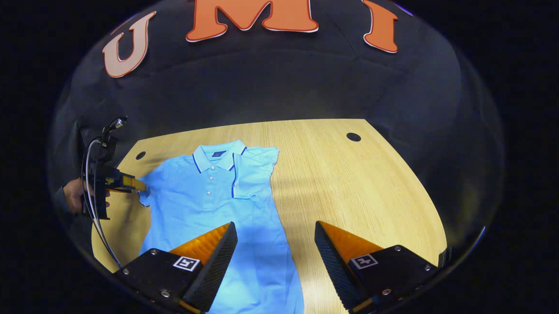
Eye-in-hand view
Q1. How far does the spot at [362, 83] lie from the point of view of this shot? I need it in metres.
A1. Approximately 0.416 m.

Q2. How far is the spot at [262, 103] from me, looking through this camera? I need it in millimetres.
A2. 485 mm.

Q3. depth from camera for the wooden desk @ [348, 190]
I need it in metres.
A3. Its depth is about 0.302 m.

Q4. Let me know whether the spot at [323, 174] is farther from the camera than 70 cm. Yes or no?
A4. No.

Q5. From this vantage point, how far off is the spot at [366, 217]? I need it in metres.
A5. Estimated at 0.244 m.

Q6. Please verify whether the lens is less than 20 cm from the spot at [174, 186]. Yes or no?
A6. No.

